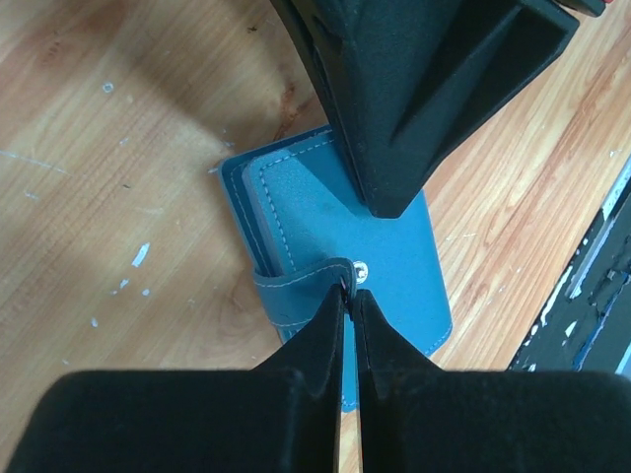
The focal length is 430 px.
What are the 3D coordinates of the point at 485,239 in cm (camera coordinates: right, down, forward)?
(9.3, 0.2, 22.6)

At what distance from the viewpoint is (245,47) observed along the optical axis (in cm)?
15.4

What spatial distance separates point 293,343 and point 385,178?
2.48 inches

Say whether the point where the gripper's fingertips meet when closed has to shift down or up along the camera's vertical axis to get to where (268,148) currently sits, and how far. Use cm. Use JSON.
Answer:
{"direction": "up", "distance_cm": 4.9}

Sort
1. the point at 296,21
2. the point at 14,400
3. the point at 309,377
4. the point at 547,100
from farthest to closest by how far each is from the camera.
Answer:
1. the point at 547,100
2. the point at 14,400
3. the point at 296,21
4. the point at 309,377

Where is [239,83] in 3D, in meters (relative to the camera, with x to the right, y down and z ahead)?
(-0.027, -0.054, 0.155)

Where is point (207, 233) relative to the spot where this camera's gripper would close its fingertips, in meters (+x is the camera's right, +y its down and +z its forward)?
(-0.052, -0.021, 0.011)

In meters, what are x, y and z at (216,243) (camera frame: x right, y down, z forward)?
(-0.036, 0.003, 0.161)

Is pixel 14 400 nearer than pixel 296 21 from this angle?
No

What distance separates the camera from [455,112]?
12.4 cm

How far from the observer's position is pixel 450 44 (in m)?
0.105

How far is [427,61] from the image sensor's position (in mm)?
108

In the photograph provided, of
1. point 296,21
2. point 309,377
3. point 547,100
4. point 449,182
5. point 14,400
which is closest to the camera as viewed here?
point 309,377

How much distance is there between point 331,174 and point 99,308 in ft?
0.294

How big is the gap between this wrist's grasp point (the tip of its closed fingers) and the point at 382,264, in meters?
0.022

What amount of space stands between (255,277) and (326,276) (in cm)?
2.6

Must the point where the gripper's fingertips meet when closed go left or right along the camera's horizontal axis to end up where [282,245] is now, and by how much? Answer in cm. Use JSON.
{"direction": "left", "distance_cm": 2.4}

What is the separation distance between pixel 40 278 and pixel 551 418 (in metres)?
0.149

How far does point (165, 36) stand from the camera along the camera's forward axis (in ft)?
0.467

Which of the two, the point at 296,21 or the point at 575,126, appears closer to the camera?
the point at 296,21

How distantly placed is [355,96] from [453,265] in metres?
0.142

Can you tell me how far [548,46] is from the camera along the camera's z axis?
4.04 inches

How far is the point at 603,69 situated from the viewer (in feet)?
0.818

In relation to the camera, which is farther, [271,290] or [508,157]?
[508,157]

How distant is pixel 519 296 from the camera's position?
0.811 ft

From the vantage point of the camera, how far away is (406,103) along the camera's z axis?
0.115 meters

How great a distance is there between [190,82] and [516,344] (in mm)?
230
